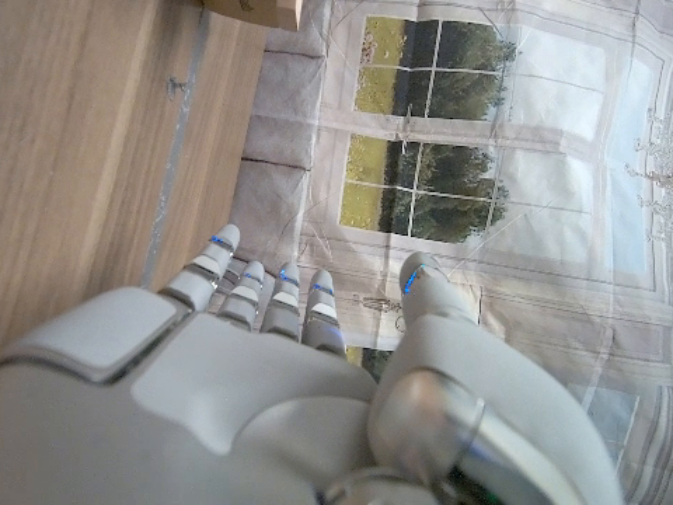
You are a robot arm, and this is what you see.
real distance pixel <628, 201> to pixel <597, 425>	365 millimeters.
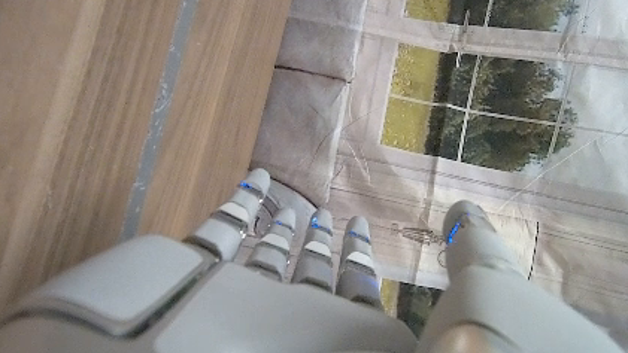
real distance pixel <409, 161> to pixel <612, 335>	400 millimeters.
